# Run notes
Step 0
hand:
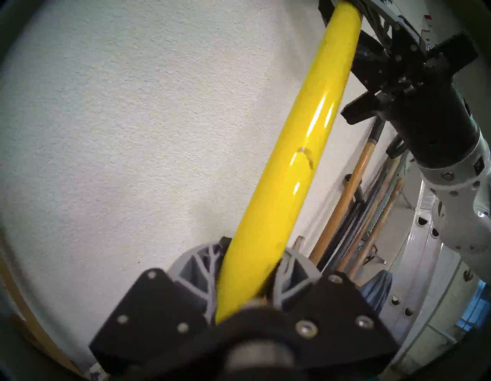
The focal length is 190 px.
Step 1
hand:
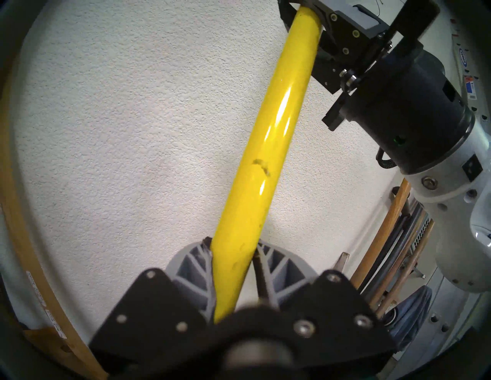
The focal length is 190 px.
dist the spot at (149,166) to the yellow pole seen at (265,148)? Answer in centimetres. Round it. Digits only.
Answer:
19
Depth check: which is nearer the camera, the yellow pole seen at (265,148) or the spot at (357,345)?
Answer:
spot at (357,345)
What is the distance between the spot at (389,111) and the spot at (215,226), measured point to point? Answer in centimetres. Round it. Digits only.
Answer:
28
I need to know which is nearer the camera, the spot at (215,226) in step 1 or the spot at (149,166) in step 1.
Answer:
spot at (149,166) in step 1
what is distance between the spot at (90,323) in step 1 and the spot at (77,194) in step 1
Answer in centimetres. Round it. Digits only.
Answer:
26
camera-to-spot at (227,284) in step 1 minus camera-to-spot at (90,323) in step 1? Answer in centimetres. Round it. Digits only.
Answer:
-17
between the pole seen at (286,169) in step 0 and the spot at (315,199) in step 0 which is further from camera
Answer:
spot at (315,199) in step 0
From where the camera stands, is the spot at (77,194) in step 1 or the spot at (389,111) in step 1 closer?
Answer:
spot at (389,111) in step 1
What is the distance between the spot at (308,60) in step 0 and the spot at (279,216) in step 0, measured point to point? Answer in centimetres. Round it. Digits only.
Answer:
43
